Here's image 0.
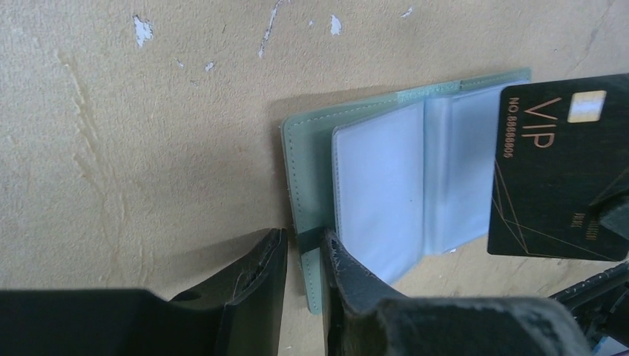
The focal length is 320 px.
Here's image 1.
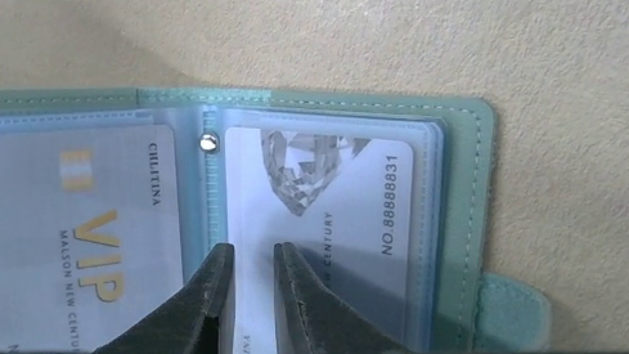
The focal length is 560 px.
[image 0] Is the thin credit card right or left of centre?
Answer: Right.
